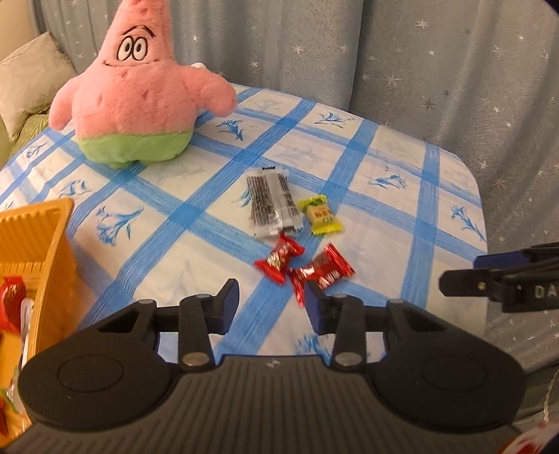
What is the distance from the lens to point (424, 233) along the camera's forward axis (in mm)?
253

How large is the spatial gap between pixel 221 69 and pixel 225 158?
0.39 metres

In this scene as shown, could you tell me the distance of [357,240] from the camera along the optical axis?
24.4 centimetres

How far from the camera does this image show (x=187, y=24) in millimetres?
455

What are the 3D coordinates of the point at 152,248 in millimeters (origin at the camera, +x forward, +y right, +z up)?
(229, -114, -26)

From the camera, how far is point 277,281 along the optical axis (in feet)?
0.68

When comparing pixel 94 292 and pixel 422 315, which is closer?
pixel 422 315

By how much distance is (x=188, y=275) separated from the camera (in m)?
0.21

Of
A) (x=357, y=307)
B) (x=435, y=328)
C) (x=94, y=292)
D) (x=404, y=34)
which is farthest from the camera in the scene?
(x=404, y=34)

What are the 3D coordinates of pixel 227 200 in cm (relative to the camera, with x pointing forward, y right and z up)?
(27.2, -4.8, 2.2)

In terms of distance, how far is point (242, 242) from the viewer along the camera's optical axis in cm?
23.9

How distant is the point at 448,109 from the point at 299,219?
0.37 meters

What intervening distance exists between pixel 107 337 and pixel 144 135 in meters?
0.24

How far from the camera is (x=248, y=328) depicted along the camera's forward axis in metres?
0.19

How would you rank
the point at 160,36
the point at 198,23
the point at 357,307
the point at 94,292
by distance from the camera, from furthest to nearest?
the point at 198,23 → the point at 160,36 → the point at 94,292 → the point at 357,307

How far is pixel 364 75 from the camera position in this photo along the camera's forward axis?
428mm

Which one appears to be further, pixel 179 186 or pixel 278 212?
pixel 179 186

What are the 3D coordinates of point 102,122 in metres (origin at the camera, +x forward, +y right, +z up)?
(0.216, -0.178, 0.103)

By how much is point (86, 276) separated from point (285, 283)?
194mm

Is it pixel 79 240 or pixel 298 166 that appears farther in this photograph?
pixel 298 166

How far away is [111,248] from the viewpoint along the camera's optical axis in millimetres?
226

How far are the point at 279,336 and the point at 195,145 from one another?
0.27m

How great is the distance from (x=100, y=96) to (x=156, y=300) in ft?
0.69
